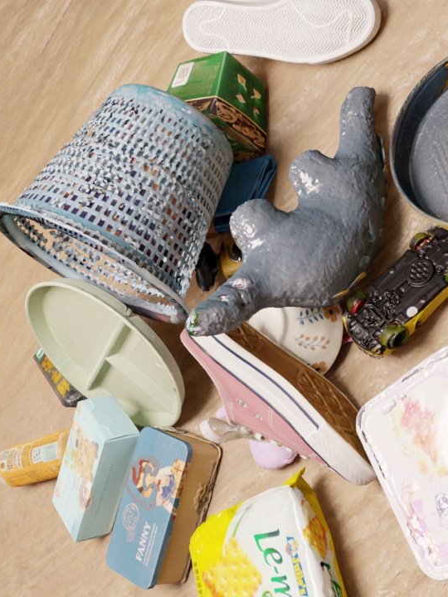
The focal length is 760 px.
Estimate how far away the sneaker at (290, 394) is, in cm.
74.8
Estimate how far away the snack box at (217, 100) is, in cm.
92.9
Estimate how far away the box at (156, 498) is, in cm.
87.6
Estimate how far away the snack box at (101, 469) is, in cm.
92.9
